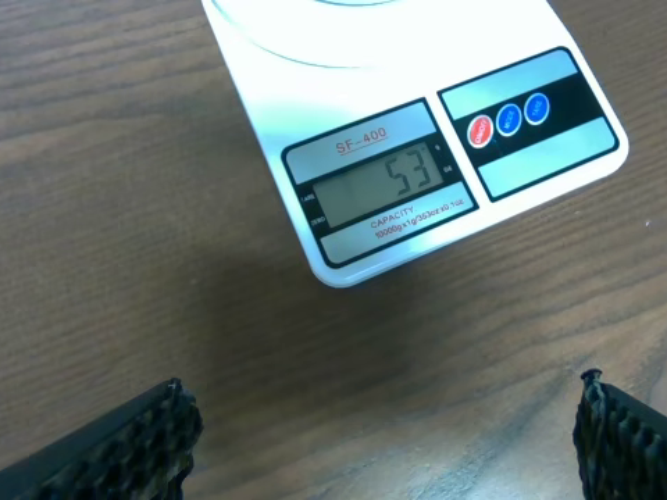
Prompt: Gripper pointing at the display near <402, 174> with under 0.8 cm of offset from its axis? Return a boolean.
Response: False

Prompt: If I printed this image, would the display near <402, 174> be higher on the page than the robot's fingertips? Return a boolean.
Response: True.

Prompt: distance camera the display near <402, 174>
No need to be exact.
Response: About 19 cm.

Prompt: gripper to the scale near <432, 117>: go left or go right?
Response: Right.

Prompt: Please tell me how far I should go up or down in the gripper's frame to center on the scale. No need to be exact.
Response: Up 4 cm.

